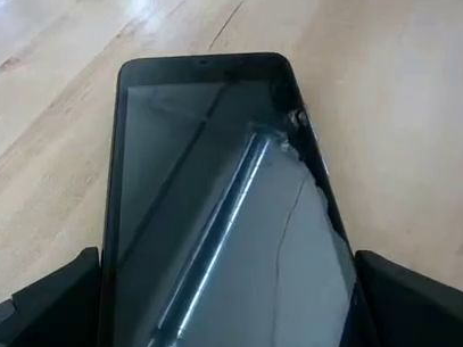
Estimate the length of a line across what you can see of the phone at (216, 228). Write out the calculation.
Actual size ≈ 6.3 cm
Opposite edges: (105, 229), (343, 227)
Size in pixels = √((343 − 105)² + (229 − 227)²) = 238 px
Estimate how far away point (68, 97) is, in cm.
17.5
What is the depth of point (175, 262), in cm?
9.3
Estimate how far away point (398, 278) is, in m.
0.09
